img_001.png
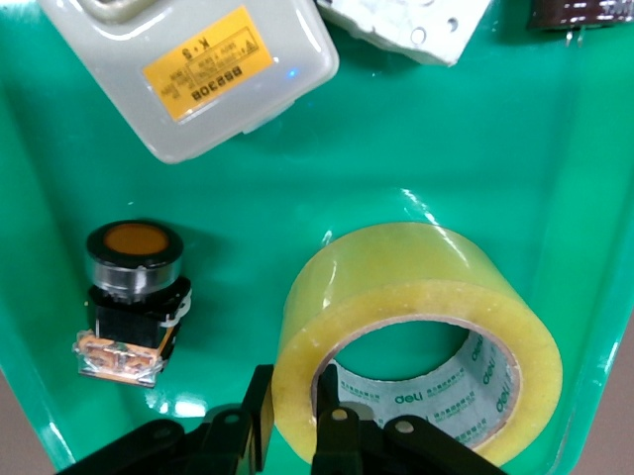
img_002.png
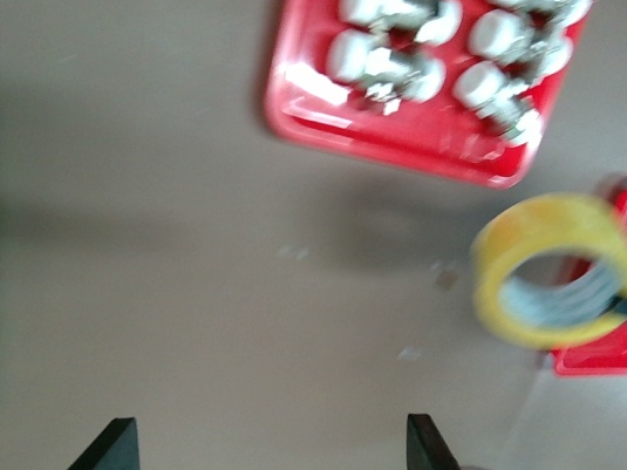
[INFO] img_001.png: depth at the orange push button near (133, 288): 14.3 cm.
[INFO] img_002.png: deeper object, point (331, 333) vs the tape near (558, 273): The tape near (558, 273).
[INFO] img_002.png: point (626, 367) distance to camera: 82.5 cm.
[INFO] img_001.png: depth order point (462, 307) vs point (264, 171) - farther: Point (264, 171).
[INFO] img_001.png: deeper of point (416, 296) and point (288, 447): Point (288, 447).
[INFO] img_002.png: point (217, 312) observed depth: 48.5 cm.
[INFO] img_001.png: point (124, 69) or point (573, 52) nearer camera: Point (124, 69).
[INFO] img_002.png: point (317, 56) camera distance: 43.4 cm.
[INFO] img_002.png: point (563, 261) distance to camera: 68.5 cm.
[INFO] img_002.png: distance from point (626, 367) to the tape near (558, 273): 30.3 cm.
